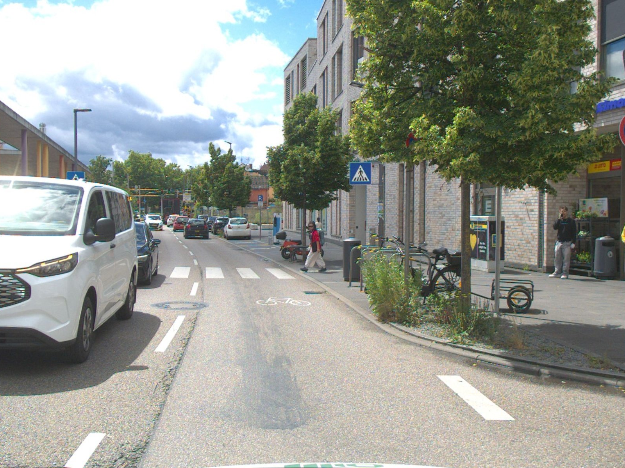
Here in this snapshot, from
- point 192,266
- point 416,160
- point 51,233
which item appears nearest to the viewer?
point 51,233

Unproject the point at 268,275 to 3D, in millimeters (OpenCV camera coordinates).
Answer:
(-1255, 1139, 18090)

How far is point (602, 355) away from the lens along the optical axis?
730 centimetres

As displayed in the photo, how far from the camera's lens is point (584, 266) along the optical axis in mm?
17710

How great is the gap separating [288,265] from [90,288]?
53.0ft

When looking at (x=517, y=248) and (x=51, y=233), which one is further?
(x=517, y=248)

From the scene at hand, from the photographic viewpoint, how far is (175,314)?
10306 mm

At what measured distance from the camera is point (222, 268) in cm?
2075

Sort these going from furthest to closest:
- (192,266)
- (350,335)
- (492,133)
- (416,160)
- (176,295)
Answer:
(192,266), (176,295), (416,160), (350,335), (492,133)

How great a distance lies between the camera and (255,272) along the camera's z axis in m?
19.4

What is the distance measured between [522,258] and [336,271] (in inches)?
221

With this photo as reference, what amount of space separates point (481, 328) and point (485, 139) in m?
2.44

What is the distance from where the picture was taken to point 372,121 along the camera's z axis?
9.88m

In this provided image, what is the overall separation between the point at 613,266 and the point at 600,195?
2043 millimetres

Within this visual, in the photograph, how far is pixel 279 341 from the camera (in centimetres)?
818

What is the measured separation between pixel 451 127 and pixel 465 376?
422cm

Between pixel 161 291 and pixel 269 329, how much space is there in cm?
517

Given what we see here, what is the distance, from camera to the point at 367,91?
9950mm

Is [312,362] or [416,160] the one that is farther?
[416,160]

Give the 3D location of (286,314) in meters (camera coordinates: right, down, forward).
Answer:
(-0.43, 1.29, 10.54)

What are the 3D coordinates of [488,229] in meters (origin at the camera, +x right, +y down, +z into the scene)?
(5.07, -0.14, 18.32)

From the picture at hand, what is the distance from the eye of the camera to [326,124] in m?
22.6

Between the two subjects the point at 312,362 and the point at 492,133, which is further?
the point at 492,133
